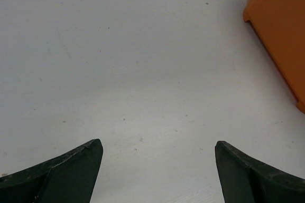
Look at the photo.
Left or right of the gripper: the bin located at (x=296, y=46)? I'd say right.
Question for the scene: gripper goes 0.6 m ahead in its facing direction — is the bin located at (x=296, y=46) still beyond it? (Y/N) N
